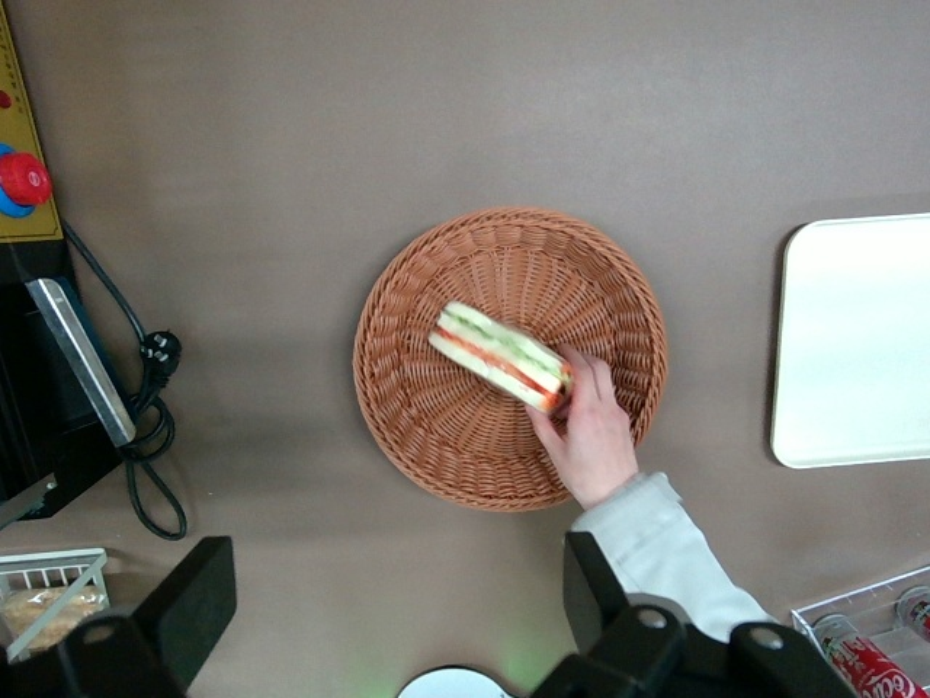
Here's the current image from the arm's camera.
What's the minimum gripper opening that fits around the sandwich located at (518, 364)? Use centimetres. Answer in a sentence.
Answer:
The width of the sandwich located at (518, 364) is 5.1 centimetres.
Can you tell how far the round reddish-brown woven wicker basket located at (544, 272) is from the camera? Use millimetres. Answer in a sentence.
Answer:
The round reddish-brown woven wicker basket located at (544, 272) has a depth from the camera of 548 millimetres.
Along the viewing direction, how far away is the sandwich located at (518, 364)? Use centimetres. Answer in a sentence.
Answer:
The z-distance from the camera to the sandwich located at (518, 364) is 47.6 centimetres.
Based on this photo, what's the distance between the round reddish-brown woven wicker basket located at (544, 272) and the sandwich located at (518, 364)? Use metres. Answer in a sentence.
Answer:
The distance separating the round reddish-brown woven wicker basket located at (544, 272) and the sandwich located at (518, 364) is roughly 0.117 metres.
